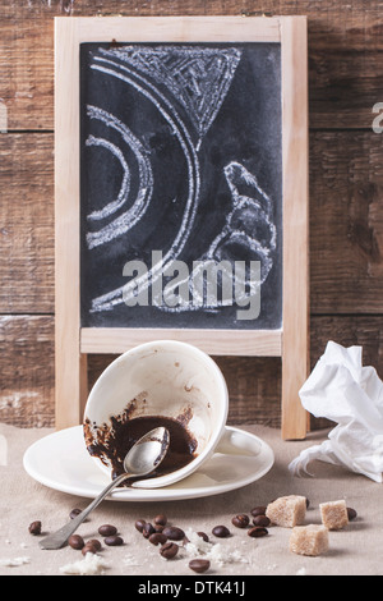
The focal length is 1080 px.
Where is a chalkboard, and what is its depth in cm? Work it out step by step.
Pixel: (181, 196)
Opposite edges: (178, 19), (285, 437)
Size in pixels = √((285 - 178)² + (437 - 19)²) = 431 px
True size ≈ 30.6 cm
Depth = focal length × true size / size in pixels = 1080 × 30.6 / 431 = 76.7 cm
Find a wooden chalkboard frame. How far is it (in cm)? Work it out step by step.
Pixel: (70, 201)
Opposite edges: (174, 17), (285, 439)
Size in pixels = √((285 - 174)² + (439 - 17)²) = 436 px
True size ≈ 30.7 cm
Depth = focal length × true size / size in pixels = 1080 × 30.7 / 436 = 76.0 cm
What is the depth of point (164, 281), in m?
0.77
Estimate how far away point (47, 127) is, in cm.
79.8
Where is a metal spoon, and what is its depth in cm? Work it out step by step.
Pixel: (132, 468)
Opposite edges: (41, 547), (167, 432)
Size in pixels = √((167 - 41)² + (547 - 432)²) = 171 px
True size ≈ 10.4 cm
Depth = focal length × true size / size in pixels = 1080 × 10.4 / 171 = 65.7 cm
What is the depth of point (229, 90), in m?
0.76
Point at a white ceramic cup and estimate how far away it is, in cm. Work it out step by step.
Pixel: (165, 397)
Opposite edges: (101, 374), (225, 420)
Size in pixels = √((225 - 101)² + (420 - 374)²) = 132 px
True size ≈ 8.4 cm
Depth = focal length × true size / size in pixels = 1080 × 8.4 / 132 = 68.7 cm
